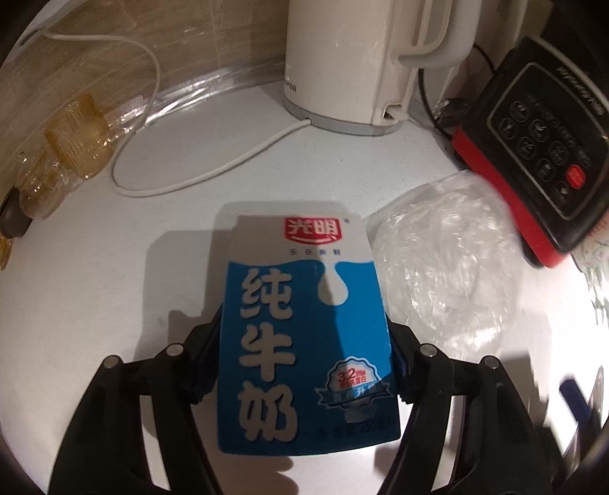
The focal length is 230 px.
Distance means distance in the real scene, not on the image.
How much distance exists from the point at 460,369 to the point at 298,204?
143 mm

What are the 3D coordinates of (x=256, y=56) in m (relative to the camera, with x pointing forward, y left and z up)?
(0.245, 0.062, 0.270)

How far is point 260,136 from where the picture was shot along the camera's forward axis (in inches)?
8.17

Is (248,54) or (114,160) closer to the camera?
(114,160)

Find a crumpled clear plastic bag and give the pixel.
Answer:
(441,274)

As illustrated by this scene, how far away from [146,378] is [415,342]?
0.10 metres

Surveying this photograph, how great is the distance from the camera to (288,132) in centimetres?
20.9

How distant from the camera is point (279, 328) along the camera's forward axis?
82 mm

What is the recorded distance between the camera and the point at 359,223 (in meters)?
0.12

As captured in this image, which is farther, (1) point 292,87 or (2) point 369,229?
(1) point 292,87

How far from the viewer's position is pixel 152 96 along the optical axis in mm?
211

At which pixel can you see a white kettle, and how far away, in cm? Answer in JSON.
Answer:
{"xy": [342, 64], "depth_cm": 15.2}

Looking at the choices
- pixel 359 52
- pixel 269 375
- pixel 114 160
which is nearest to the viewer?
pixel 269 375

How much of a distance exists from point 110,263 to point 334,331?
0.17m

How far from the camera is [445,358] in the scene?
6.6 cm

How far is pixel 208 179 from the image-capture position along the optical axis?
18.0cm

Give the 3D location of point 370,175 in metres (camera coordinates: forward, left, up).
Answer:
(0.186, -0.059, 0.061)

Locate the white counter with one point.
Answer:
(95, 286)

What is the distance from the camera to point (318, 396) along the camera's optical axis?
0.218 ft

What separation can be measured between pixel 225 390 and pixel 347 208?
0.463ft
